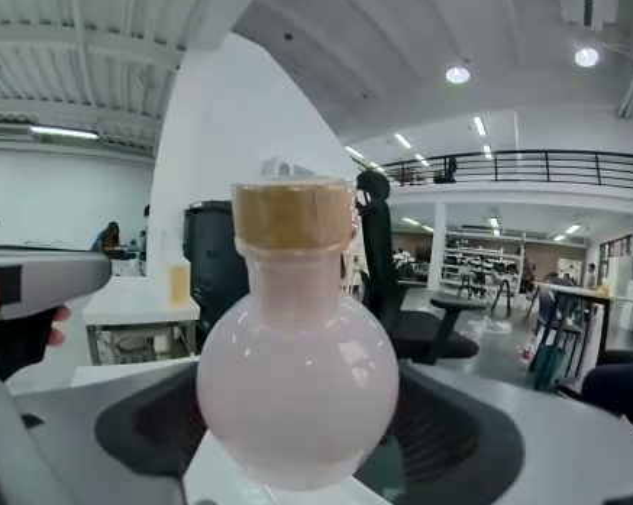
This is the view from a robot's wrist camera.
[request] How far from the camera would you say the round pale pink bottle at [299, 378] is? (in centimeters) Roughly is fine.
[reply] around 5 centimeters
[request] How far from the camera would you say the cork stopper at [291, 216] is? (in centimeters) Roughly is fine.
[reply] around 5 centimeters
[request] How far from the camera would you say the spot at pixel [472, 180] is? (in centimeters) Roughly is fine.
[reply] around 496 centimeters
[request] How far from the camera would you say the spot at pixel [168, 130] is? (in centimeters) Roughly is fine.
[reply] around 126 centimeters
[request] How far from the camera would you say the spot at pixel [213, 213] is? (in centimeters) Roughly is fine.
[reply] around 126 centimeters
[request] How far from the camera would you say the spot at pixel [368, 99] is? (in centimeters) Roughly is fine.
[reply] around 598 centimeters
